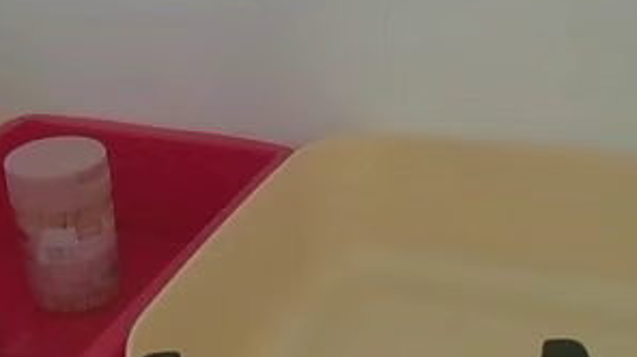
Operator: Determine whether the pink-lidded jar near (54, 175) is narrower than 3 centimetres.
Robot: nope
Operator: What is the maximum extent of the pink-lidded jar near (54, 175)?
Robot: The true length of the pink-lidded jar near (54, 175), not its pixel size, is 8.8 centimetres.
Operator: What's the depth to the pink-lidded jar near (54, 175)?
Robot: The z-distance from the camera to the pink-lidded jar near (54, 175) is 40.2 centimetres.
